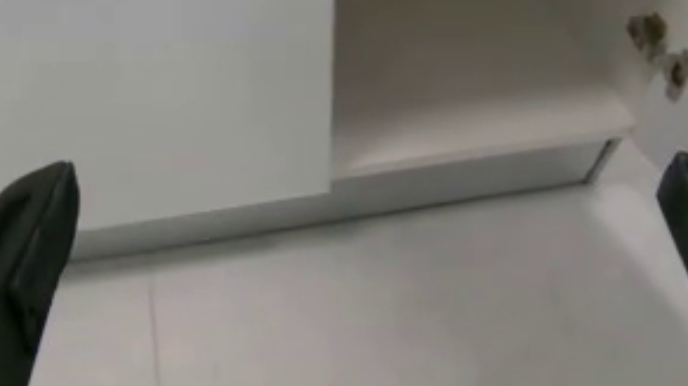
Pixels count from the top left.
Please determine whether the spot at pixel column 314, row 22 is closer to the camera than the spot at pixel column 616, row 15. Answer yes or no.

Yes.

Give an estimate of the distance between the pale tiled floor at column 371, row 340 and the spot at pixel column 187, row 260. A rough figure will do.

About 0.24 m, straight-line.

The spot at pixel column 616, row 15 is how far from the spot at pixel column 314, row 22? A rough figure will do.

0.40 m

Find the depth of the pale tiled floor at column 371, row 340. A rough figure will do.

Estimated at 0.84 m.

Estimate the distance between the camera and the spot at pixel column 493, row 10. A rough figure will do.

1.05 m, roughly.

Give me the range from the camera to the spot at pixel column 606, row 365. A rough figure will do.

It's 0.83 m away.

